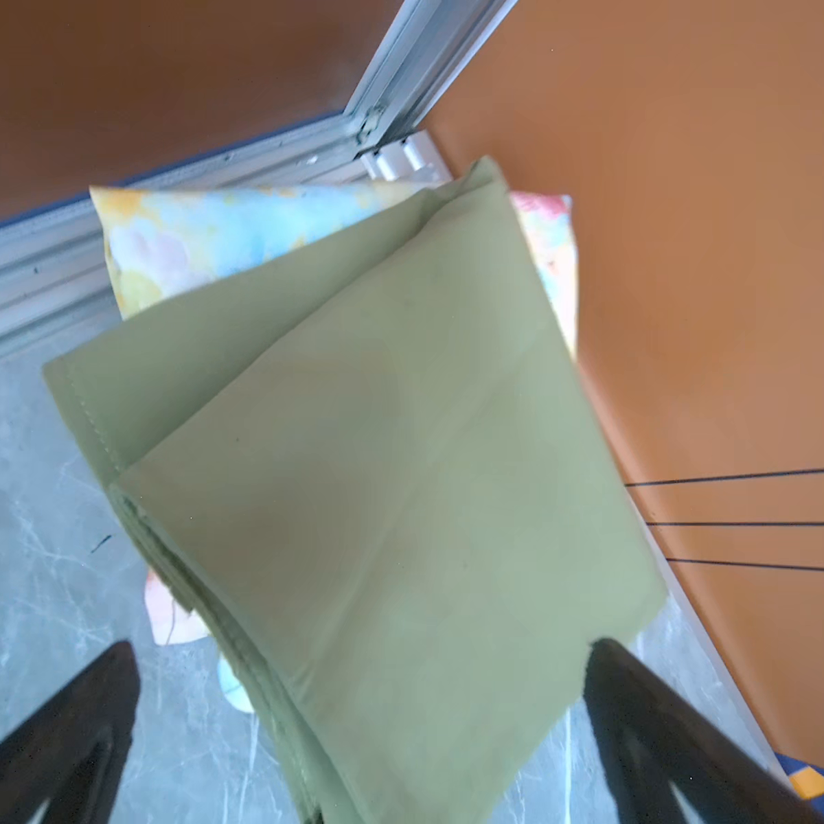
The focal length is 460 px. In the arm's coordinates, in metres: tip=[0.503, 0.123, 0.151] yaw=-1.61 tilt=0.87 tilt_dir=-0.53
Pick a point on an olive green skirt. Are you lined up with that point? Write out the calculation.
Olive green skirt: at (387, 498)
Going straight down, the gripper lands at: (300, 642)
Error right in the picture ≈ 0.031 m
Error up in the picture ≈ 0.036 m
Picture right, in the arm's axes = (cos(yaw), sin(yaw)) = (cos(-1.61), sin(-1.61)) = (-0.039, -0.999)
Picture up, in the arm's axes = (-sin(yaw), cos(yaw)) = (0.999, -0.039)
Move = error right × picture right + error up × picture up = 0.031 × (-0.039, -0.999) + 0.036 × (0.999, -0.039) = (0.035, -0.032) m
Goal = tip + move = (0.503, 0.123) + (0.035, -0.032) = (0.538, 0.091) m
Distance to move = √(0.035² + (-0.032)²) = 0.047 m
Lined up (within 0.02 m)? 0.047 ≥ 0.02, so no
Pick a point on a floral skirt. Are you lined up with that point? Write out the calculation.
Floral skirt: at (208, 235)
Going straight down, the gripper lands at: (300, 642)
Error right in the picture ≈ -0.027 m
Error up in the picture ≈ 0.125 m
Picture right, in the arm's axes = (cos(yaw), sin(yaw)) = (cos(-1.61), sin(-1.61)) = (-0.039, -0.999)
Picture up, in the arm's axes = (-sin(yaw), cos(yaw)) = (0.999, -0.039)
Move = error right × picture right + error up × picture up = -0.027 × (-0.039, -0.999) + 0.125 × (0.999, -0.039) = (0.126, 0.022) m
Goal = tip + move = (0.503, 0.123) + (0.126, 0.022) = (0.629, 0.145) m
Distance to move = √(0.126² + 0.022²) = 0.128 m
Lined up (within 0.02 m)? 0.128 ≥ 0.02, so no
